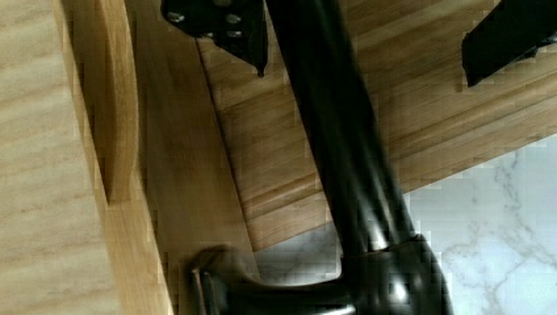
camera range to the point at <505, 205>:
19.1 centimeters
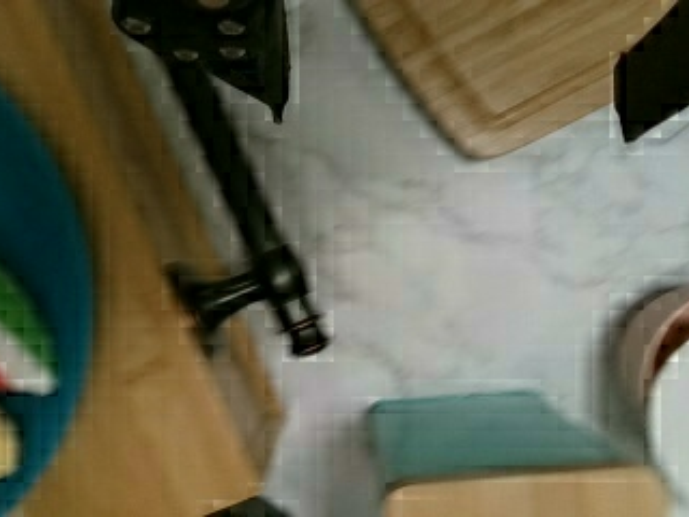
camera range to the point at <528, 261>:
41.9 centimeters
